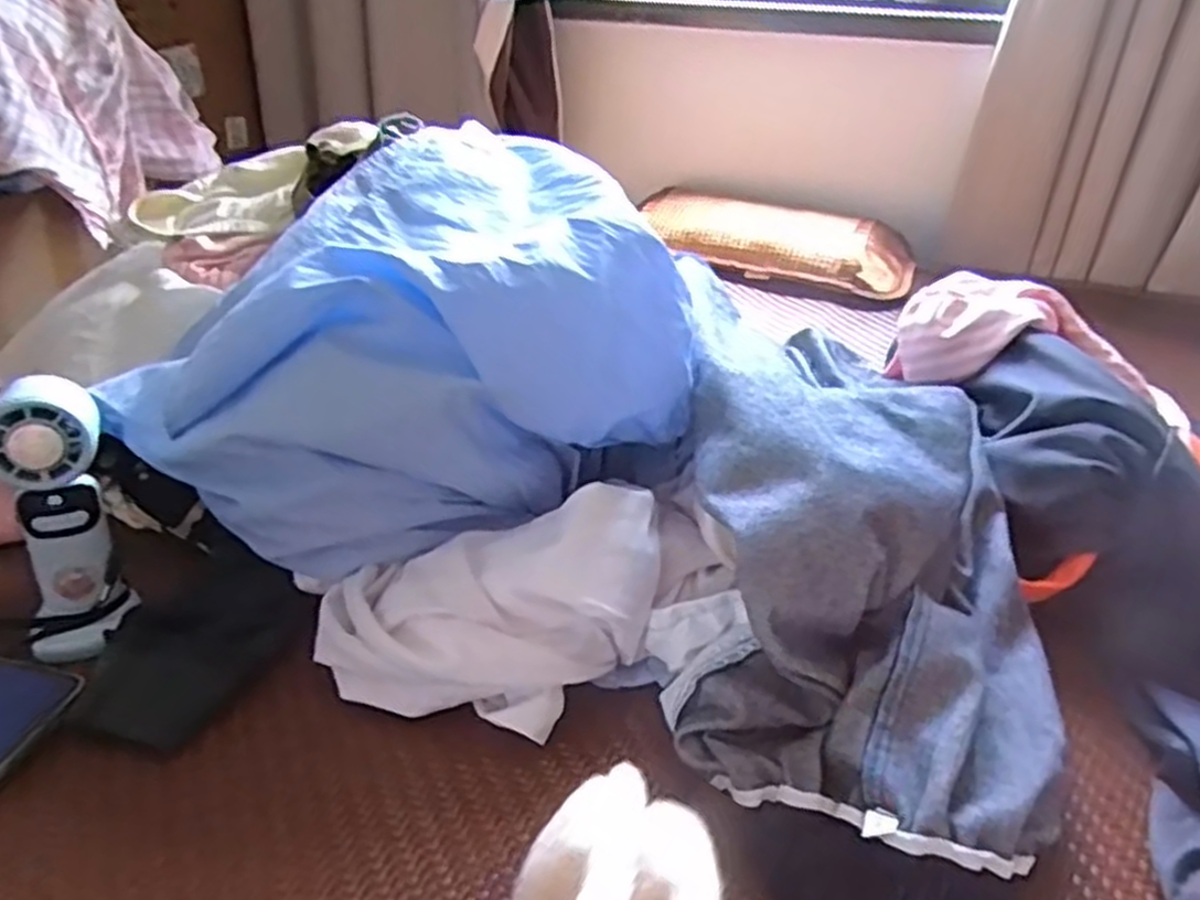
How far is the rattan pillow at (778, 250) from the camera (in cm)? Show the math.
Opposite edges: (645, 215), (917, 265)
Physical size ≈ 39.5 cm
Size in pixels = √((917 - 645)² + (265 - 215)²) = 277 px
Focal length ≈ 860 px
Distance from the camera = focal length · physical size / size in pixels = 860 · 39.5 / 277 = 122.6 cm
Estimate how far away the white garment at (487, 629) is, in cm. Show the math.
Opposite edges: (314, 660), (658, 533)
Physical size ≈ 21.8 cm
Size in pixels = √((658 - 314)² + (660 - 533)²) = 367 px
Distance from the camera = focal length · physical size / size in pixels = 860 · 21.8 / 367 = 51.1 cm
